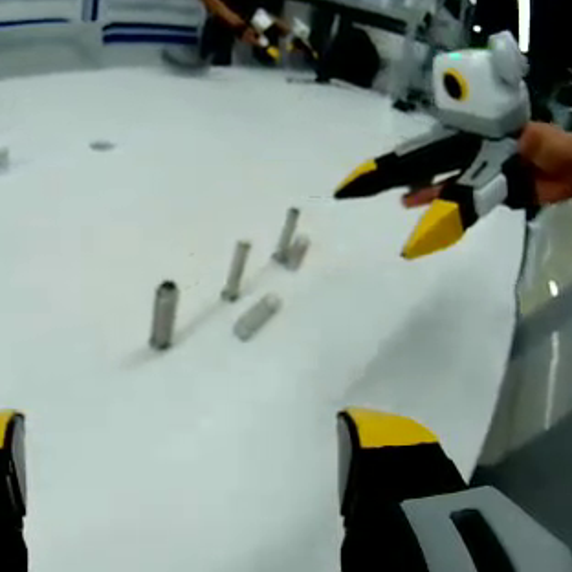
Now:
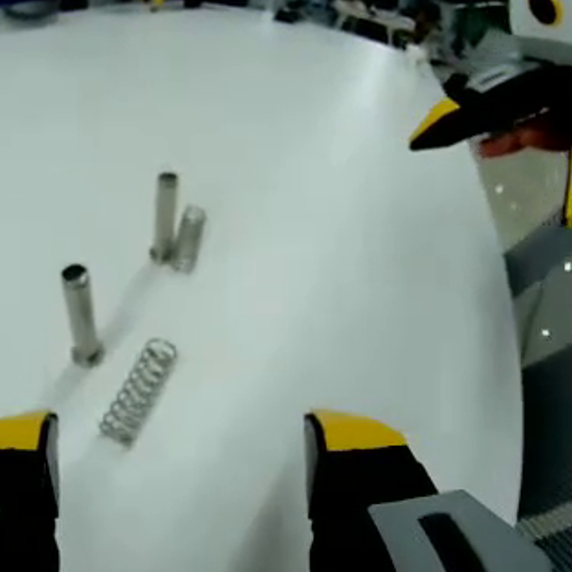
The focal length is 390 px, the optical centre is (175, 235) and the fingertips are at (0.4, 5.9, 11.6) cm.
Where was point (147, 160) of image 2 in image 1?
[278, 206]
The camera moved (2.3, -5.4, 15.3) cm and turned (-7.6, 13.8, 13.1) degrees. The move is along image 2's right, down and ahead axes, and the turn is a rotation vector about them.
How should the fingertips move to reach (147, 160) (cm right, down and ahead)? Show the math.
In image 1: (278, 206)
Lens distortion: too large to triangulate
Depth by eye: about 33.7 cm
Right of the camera = (x - centre x) * depth / focal length = (147 - 175) * 33.7 / 390 = -2.4 cm
Down from the camera = (y - centre y) * depth / focal length = (160 - 235) * 33.7 / 390 = -6.5 cm
Offset = (right, down, depth) - fingertips = (-2.4, -6.5, 33.7) - (0.4, 5.9, 11.6) = (-2.8, -12.4, 22.1) cm
Would the fingertips close on that exact spot? no
